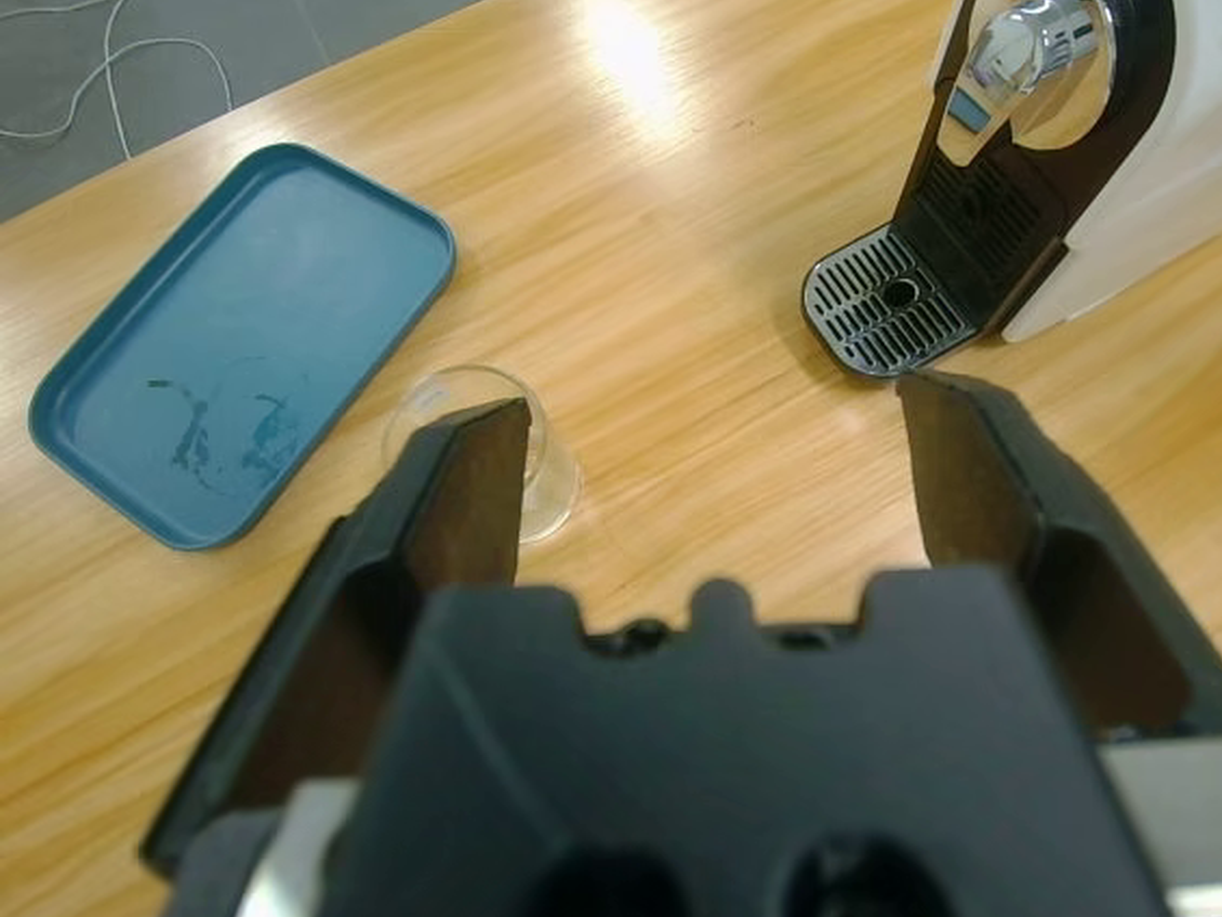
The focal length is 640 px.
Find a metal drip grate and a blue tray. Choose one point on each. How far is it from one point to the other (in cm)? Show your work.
Metal drip grate: at (898, 301), depth ≈ 36.0 cm
Blue tray: at (236, 379), depth ≈ 38.0 cm
Gap in the image plane ≈ 38.9 cm
Depth gap = 38.0 − 36.0 = 2.0 cm
Straight-line distance = √(gap in the image plane² + depth gap²) = √(38.9² + 2.0²) = 39.0 cm
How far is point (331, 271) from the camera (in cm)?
40.0
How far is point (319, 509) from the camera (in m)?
0.35
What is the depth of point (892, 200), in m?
0.41
